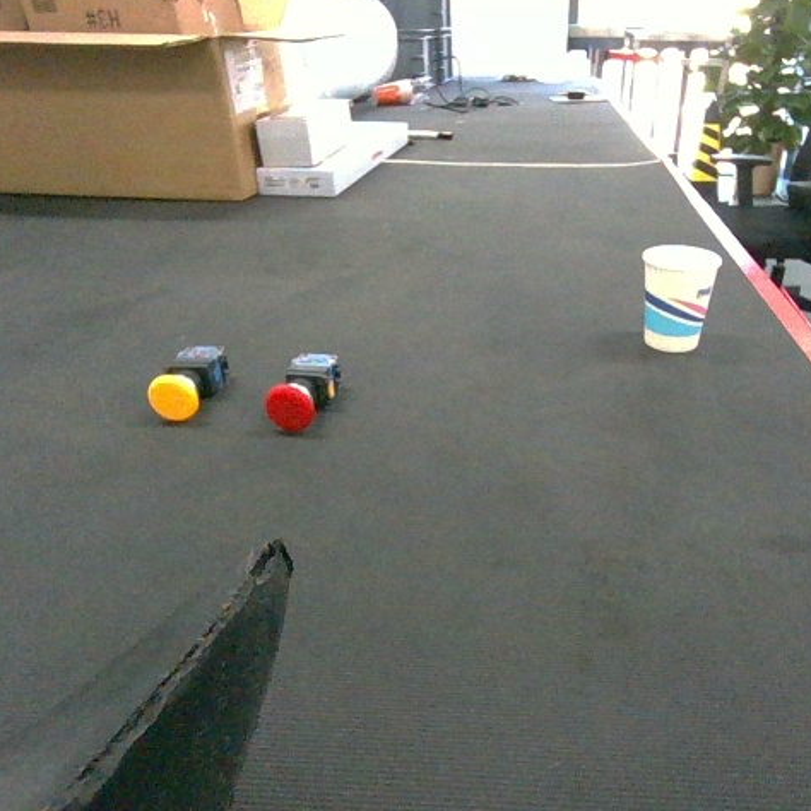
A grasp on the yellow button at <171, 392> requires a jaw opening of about 1.6 inches.
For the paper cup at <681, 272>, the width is 2.3 inches.
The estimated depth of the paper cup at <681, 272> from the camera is 25.4 inches.
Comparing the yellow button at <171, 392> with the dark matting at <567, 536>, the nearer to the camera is the dark matting.
